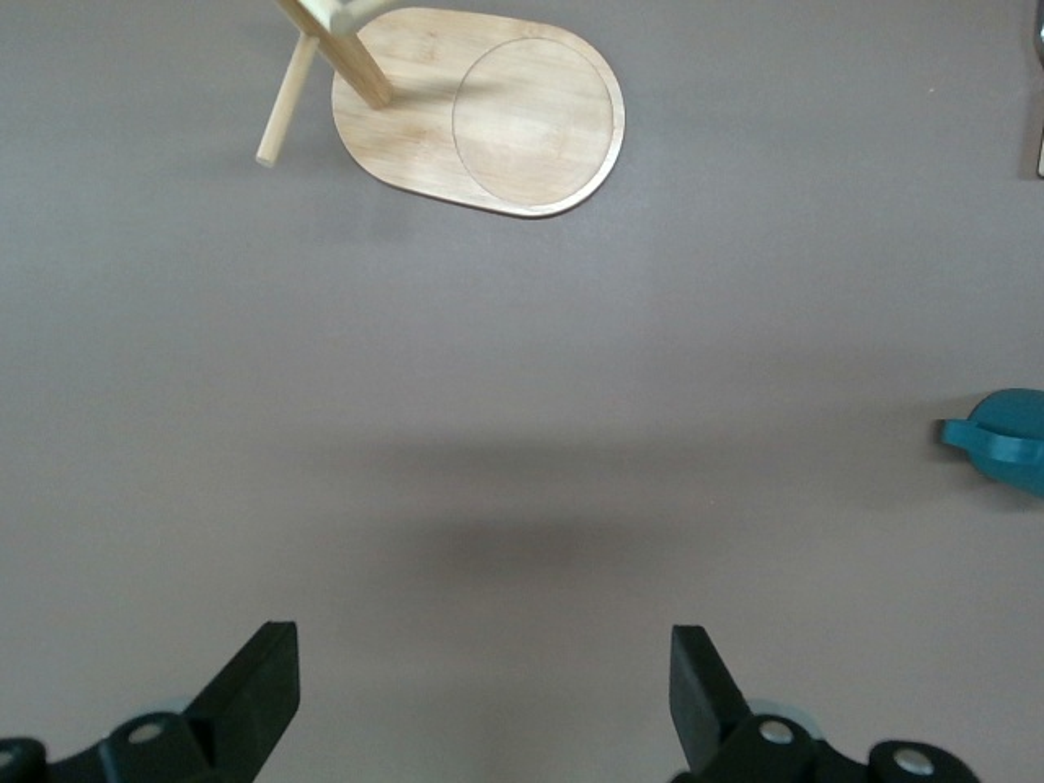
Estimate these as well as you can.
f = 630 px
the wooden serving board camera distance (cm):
47
